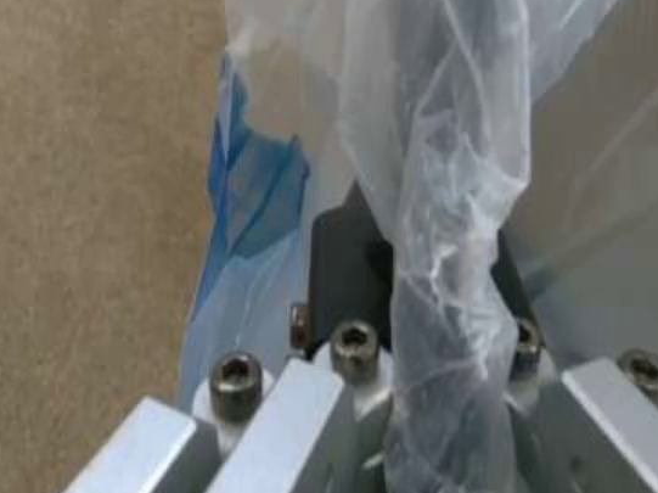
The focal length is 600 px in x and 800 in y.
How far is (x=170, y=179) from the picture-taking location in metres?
0.418

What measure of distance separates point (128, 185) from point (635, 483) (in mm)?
385

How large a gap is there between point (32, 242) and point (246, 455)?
0.361 m

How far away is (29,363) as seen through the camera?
36.8 cm

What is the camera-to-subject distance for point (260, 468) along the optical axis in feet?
0.253

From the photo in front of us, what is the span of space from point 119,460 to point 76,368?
32.2 cm

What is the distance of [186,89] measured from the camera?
0.440m

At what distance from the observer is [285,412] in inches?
3.34

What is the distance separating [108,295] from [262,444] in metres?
0.336

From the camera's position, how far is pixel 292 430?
8.3 cm

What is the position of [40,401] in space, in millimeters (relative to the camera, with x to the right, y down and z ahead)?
(-174, 70, 363)

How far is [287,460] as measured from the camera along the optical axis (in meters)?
0.078

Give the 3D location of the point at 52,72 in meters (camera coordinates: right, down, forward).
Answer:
(-0.199, -0.095, 0.426)

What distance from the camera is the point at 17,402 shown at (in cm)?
36.1

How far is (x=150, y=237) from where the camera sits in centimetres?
40.3

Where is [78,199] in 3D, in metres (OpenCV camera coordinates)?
(-0.169, -0.025, 0.403)
